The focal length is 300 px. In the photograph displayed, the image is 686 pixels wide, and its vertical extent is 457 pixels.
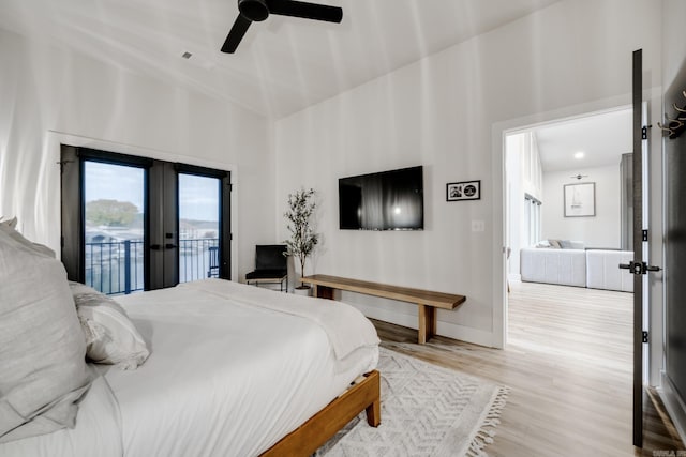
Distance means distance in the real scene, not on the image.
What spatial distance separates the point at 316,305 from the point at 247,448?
85cm

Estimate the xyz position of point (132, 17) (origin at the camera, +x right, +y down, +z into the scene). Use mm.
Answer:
(-1889, -1893, 2646)

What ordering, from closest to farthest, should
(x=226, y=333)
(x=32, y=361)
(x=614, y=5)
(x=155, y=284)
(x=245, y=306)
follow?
(x=32, y=361) → (x=226, y=333) → (x=245, y=306) → (x=614, y=5) → (x=155, y=284)

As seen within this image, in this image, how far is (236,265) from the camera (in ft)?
15.0

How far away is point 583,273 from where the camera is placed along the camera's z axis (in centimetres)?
547

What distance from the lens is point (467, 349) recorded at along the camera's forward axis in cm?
288

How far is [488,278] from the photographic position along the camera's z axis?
2928 mm

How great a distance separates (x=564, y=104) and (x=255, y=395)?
3154mm

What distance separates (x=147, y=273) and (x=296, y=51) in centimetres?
319

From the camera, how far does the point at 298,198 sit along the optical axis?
471cm

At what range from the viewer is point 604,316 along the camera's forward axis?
3805 mm

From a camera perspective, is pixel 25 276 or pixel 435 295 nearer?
pixel 25 276

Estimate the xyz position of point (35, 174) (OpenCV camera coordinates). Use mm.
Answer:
(-3040, -531, 2922)

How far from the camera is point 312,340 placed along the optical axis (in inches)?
55.9

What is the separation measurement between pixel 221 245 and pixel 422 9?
3.84m

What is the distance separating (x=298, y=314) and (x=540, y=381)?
1.97m

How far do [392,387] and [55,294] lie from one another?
6.61 ft

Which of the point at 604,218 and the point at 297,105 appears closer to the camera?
the point at 297,105

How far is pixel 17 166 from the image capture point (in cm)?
282

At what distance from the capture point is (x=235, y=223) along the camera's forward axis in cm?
457

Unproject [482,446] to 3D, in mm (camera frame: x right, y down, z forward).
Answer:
(756, 1181, 1595)

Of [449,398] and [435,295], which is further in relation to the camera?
[435,295]

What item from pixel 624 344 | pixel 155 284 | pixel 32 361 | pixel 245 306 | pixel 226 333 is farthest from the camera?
pixel 155 284
